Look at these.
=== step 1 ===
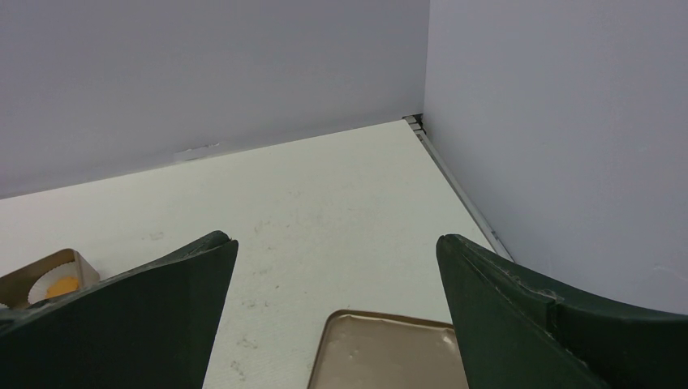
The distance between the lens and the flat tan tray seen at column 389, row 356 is 404 millimeters.
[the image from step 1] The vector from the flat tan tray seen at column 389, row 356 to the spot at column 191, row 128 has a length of 598 millimeters.
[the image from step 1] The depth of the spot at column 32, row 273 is 500 millimeters.
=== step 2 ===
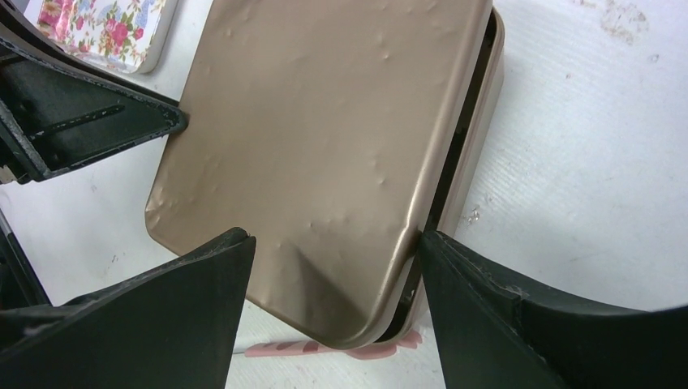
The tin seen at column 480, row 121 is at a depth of 170 millimeters.
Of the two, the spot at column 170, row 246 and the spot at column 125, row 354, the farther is the spot at column 170, row 246.
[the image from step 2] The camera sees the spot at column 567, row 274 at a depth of 193 millimeters.
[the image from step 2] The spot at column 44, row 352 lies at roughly 49 millimeters from the camera.
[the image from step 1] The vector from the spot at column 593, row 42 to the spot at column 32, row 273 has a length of 756 millimeters.
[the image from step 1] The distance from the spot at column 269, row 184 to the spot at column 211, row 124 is 209 millimeters.
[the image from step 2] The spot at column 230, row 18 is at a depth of 218 millimeters.
